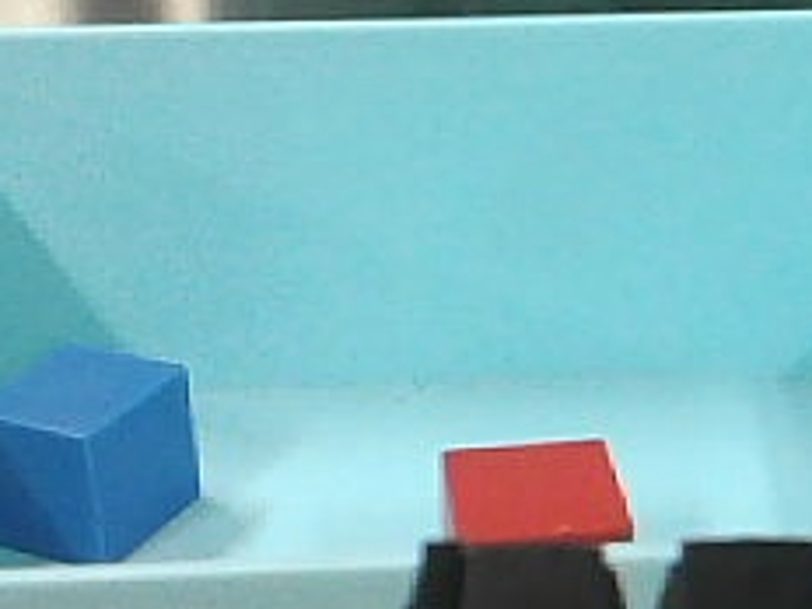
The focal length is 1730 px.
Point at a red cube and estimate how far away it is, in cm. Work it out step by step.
Pixel: (537, 495)
Endpoints: (446, 491), (624, 491)
Size in pixels = 624 − 446 = 178 px
Real size ≈ 3.6 cm
Distance = focal length × real size ÷ size in pixels = 1730 × 3.6 ÷ 178 = 35.0 cm
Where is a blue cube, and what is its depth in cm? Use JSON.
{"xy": [82, 449], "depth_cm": 36.4}
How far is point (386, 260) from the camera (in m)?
0.439
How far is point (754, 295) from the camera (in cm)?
44.6
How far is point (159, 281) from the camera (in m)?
0.440
